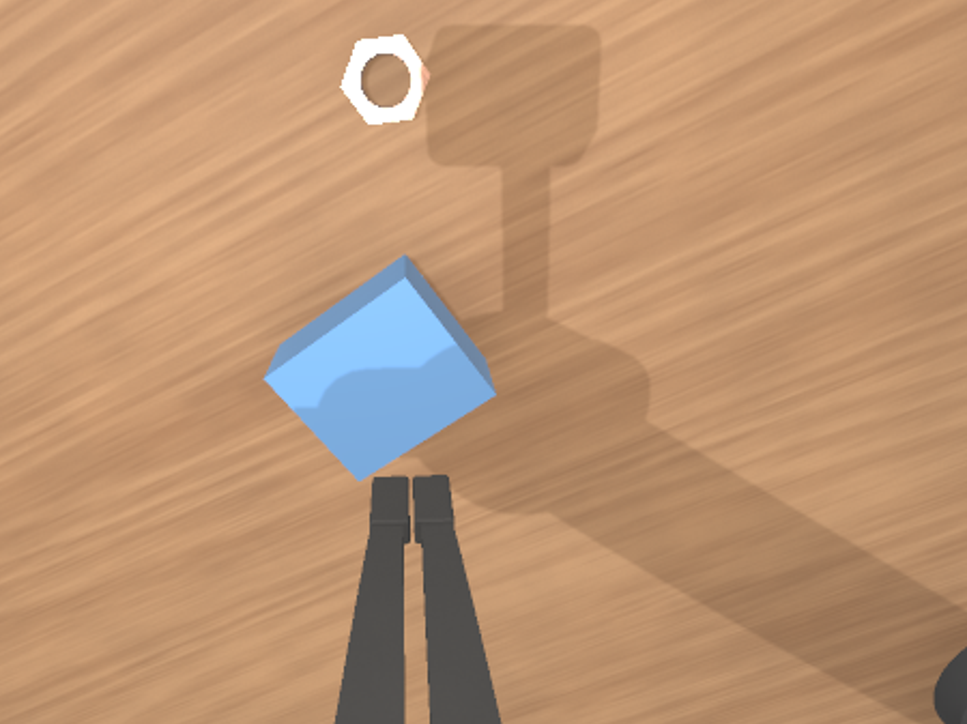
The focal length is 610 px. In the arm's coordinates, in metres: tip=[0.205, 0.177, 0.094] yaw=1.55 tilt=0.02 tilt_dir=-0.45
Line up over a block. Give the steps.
Block: pixel (381, 370)
Where the gripper would land: (409, 373)
Offset right in the image ≈ -0.010 m
Offset up in the image ≈ 0.002 m
Image right, in the arm's axes = (cos(yaw), sin(yaw)) = (cos(1.55), sin(1.55)) = (0.021, 1.000)
Image up, in the arm's axes = (-sin(yaw), cos(yaw)) = (-1.000, 0.021)
Move = offset right × image right + offset up × image up = -0.010 × (0.021, 1.000) + 0.002 × (-1.000, 0.021) = (-0.002, -0.010) m
New position = tip + move = (0.205, 0.177) + (-0.002, -0.010) = (0.203, 0.167) m
Length of the move = √((-0.002)² + (-0.010)²) = 0.010 m
Lined up to begin with (within 0.02 m)? 0.010 < 0.02, so yes
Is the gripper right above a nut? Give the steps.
Nut: pixel (355, 74)
Where the gripper would land: (409, 373)
Offset right in the image ≈ -0.015 m
Offset up in the image ≈ 0.101 m
Image right, in the arm's axes = (cos(yaw), sin(yaw)) = (cos(1.55), sin(1.55)) = (0.021, 1.000)
Image up, in the arm's axes = (-sin(yaw), cos(yaw)) = (-1.000, 0.021)
Move = offset right × image right + offset up × image up = -0.015 × (0.021, 1.000) + 0.101 × (-1.000, 0.021) = (-0.101, -0.013) m
New position = tip + move = (0.205, 0.177) + (-0.101, -0.013) = (0.104, 0.164) m
Length of the move = √((-0.101)² + (-0.013)²) = 0.102 m
Lined up (within 0.02 m)? 0.102 ≥ 0.02, so no
